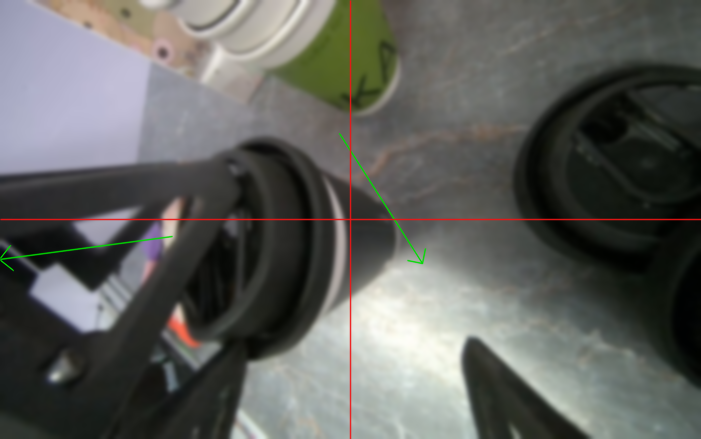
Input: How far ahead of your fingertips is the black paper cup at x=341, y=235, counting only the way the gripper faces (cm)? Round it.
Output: 2
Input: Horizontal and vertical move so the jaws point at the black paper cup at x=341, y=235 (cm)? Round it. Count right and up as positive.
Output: +0, +4
